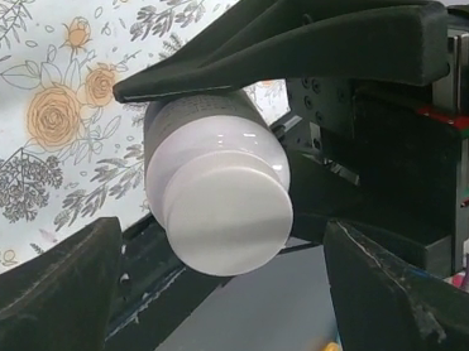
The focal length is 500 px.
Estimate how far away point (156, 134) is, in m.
0.174
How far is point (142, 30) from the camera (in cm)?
35.8
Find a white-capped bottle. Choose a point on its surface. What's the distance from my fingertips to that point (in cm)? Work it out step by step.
Where the fingertips would meet: pixel (221, 231), depth ≈ 14.9 cm
White-capped bottle: pixel (218, 169), depth ≈ 14.2 cm
Forward = object depth − fingertip depth = 14.2 − 14.9 = -0.7 cm
Right of the fingertips ≈ -0.1 cm
Down from the fingertips ≈ -1.8 cm
Distance = √(forward² + right² + down²) = √((-0.7)² + (-0.1)² + (-1.8)²) = 1.9 cm
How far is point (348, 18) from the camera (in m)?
0.148
